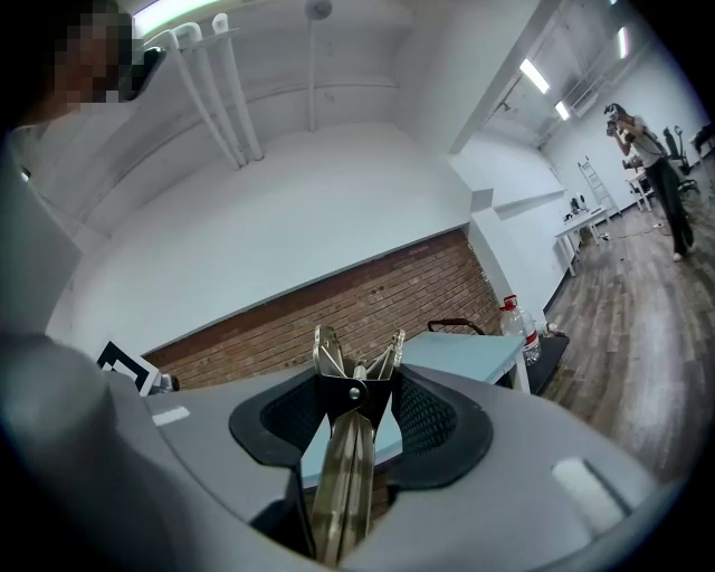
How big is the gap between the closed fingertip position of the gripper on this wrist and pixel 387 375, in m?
0.031

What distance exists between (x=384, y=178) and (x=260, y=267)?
1260 mm

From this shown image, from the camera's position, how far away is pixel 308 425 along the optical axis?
0.076 meters

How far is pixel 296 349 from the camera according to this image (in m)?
1.063

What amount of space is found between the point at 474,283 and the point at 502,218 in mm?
1137

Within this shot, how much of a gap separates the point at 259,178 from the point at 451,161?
177.8 centimetres

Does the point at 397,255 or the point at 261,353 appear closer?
the point at 261,353

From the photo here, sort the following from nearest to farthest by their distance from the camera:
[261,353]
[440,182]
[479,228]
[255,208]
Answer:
1. [261,353]
2. [255,208]
3. [479,228]
4. [440,182]

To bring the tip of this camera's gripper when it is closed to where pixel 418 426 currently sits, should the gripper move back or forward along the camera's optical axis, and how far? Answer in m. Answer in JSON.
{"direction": "back", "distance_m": 0.039}

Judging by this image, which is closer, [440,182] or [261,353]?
[261,353]

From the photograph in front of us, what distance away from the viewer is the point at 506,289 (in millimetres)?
1245

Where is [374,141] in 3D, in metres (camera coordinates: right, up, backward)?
(0.180, 1.509, -1.489)

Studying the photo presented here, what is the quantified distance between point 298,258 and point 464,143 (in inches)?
75.17

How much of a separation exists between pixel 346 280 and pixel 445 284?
826mm

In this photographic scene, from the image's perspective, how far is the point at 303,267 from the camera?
1.070 m

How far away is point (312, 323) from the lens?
1.121 meters

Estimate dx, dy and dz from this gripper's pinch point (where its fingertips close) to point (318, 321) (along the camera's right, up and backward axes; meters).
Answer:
(-0.265, -0.223, -1.023)

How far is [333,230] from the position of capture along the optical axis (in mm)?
1160

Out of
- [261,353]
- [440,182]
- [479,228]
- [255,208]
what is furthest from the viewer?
[440,182]

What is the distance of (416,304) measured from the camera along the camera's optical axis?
4.100 feet

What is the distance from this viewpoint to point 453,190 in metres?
1.368

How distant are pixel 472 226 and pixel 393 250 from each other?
0.880 meters

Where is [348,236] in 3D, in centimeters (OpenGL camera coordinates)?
(-7.2, 32.2, -116.4)

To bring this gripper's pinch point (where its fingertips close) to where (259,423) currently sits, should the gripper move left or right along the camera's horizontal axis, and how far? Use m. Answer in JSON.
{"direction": "left", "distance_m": 0.026}

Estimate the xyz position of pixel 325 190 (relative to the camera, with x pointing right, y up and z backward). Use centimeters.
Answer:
(-26.1, 73.4, -124.0)

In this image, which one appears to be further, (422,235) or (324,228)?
(422,235)

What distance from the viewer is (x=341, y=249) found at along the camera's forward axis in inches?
44.67
